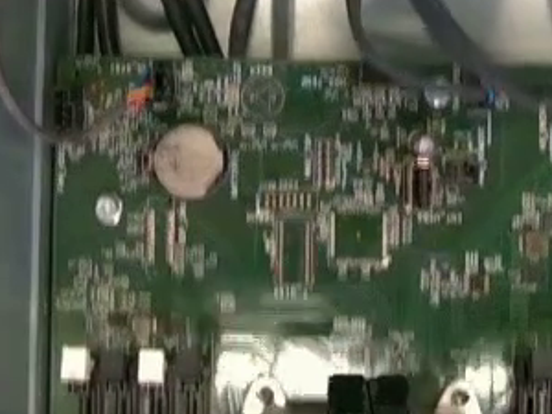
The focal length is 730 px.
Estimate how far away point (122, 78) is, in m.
0.212
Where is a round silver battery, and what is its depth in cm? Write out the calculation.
Pixel: (188, 157)
Endpoints: (162, 135), (214, 187)
Size in pixels = √((214 − 162)² + (187 − 135)²) = 74 px
Real size ≈ 2.1 cm
Depth = focal length × real size ÷ size in pixels = 730 × 2.1 ÷ 74 = 20.7 cm
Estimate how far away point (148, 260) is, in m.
0.210
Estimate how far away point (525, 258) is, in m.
0.210
